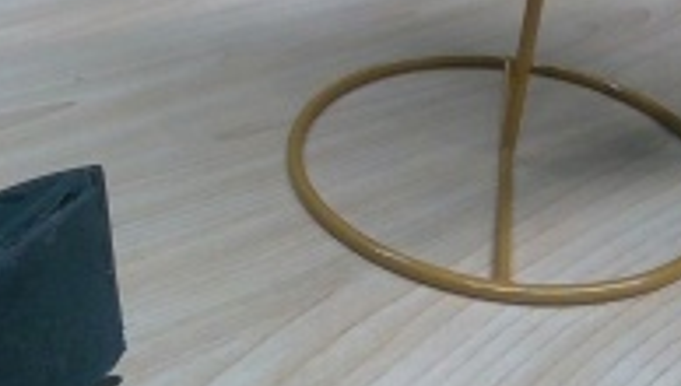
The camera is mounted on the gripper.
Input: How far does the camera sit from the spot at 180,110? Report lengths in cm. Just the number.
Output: 31
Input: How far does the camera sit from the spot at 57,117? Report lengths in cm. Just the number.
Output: 30
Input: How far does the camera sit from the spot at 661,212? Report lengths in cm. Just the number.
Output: 25
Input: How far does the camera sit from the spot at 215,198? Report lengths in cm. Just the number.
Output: 26
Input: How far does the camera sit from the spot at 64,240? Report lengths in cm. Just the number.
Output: 8
